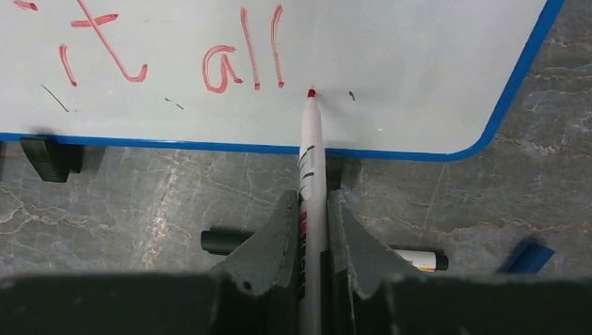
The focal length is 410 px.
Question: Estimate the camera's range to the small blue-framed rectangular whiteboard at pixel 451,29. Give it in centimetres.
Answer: 14.7 centimetres

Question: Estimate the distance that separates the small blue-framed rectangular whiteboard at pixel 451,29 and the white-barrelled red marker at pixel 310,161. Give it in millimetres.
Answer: 72 millimetres

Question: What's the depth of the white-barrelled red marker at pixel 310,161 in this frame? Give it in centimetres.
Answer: 14.8 centimetres

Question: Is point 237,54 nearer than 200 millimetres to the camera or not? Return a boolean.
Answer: true

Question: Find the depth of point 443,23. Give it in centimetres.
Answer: 14.5 centimetres

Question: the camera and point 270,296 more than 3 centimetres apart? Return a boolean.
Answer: true

